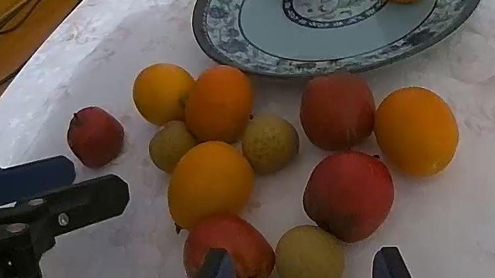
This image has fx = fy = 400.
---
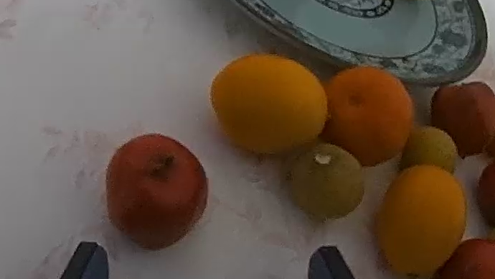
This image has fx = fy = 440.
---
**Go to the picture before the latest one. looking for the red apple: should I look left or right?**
right

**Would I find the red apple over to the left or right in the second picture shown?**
left

